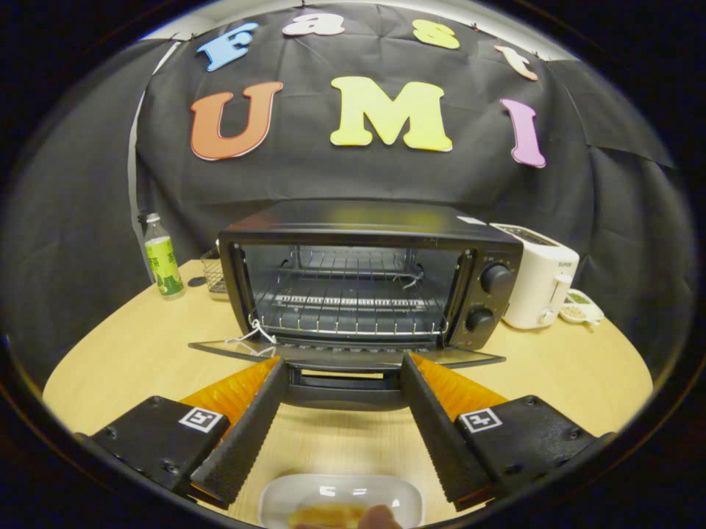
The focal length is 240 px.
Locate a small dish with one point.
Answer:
(580,308)

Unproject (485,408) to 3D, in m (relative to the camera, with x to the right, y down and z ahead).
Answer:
(0.058, 0.071, 0.071)

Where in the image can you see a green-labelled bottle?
(161, 257)

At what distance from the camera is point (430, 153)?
1.826ft

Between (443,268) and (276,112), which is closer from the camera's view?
(443,268)

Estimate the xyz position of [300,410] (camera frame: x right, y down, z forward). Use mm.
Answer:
(-55, 178, 200)

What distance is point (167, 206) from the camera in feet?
1.82

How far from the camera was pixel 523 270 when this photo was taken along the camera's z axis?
11.84 inches

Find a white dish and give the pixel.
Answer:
(341, 499)

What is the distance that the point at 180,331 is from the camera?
0.29 m

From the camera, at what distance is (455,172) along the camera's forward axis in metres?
0.57

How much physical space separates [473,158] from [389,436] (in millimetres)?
746

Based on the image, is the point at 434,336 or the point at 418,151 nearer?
the point at 434,336

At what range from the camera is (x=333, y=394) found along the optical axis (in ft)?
0.40

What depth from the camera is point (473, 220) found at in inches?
11.24

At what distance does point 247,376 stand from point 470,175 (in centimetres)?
71.3

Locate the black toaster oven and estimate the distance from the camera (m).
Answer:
[371, 279], 0.430 m

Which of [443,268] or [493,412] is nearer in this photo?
[493,412]

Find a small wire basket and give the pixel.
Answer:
(214, 273)

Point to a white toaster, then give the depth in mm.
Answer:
[540,275], 275 mm

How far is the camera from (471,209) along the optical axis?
0.61 m

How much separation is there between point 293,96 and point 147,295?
700 mm

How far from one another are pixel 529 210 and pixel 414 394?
32.01 inches
